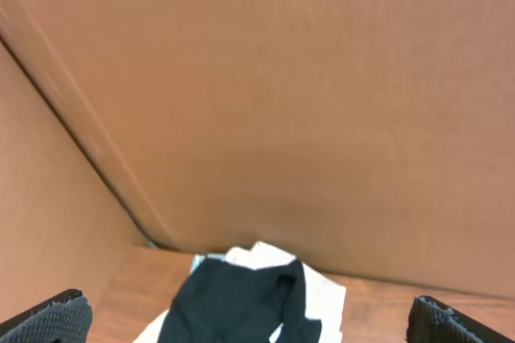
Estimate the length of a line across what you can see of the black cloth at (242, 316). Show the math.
Physical size ≈ 21.1 cm
Edges: (166, 316), (304, 316)
Size in the image = 304 - 166 = 138 px
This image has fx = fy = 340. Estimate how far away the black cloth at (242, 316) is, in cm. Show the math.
Distance = focal length · physical size / size in the image = 340 · 21.1 / 138 = 52.0 cm
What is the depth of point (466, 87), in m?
0.297
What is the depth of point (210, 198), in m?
0.553
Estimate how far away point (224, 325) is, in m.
0.484
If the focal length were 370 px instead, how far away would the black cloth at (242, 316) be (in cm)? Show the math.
Distance = focal length · physical size / size in the image = 370 · 21.1 / 138 = 56.6 cm
